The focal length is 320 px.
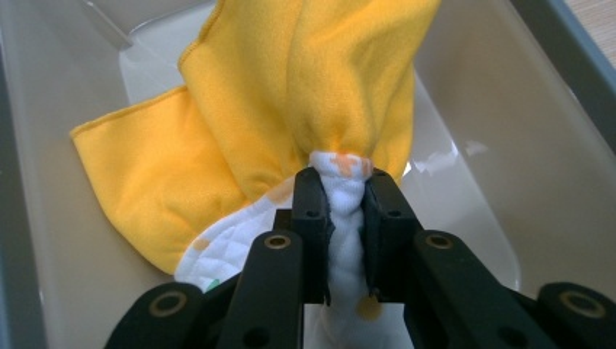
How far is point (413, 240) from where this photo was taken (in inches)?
2.90

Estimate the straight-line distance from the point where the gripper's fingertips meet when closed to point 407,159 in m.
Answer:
0.043

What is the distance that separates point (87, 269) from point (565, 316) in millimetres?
144

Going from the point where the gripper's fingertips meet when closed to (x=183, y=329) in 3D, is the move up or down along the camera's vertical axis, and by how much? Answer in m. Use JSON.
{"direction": "down", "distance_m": 0.018}

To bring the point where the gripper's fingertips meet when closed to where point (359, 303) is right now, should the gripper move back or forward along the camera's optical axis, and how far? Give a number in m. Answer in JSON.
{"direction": "back", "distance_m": 0.026}

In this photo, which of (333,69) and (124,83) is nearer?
(333,69)

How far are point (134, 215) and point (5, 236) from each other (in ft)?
0.117

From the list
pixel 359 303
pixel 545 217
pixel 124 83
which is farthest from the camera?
pixel 124 83

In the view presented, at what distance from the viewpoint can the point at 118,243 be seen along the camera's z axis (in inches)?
5.30

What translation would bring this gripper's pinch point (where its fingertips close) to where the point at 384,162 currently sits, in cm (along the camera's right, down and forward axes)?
(2.0, -1.2, 1.1)

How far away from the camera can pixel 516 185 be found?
5.74 inches

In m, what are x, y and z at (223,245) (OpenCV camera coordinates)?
(-0.033, 0.027, 0.122)

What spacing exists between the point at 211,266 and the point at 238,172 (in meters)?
0.038

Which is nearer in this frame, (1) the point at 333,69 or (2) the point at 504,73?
(1) the point at 333,69

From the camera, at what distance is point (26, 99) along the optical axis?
0.123 metres

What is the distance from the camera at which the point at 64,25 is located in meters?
0.166

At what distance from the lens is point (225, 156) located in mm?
123

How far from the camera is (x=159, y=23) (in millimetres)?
211

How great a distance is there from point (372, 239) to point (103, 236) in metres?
0.115

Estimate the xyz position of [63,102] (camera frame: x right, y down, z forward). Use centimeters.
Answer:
(-11.2, -3.3, 14.2)

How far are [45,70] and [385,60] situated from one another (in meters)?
0.150

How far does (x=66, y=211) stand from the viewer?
120 mm

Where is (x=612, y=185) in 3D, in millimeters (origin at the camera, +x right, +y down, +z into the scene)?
(99, 3, 102)

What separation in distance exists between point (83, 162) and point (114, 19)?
109 millimetres

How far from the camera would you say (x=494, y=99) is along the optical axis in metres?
0.139

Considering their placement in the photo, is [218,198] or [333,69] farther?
[218,198]

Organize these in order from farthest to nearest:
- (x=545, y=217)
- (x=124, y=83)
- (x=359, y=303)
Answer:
(x=124, y=83)
(x=545, y=217)
(x=359, y=303)
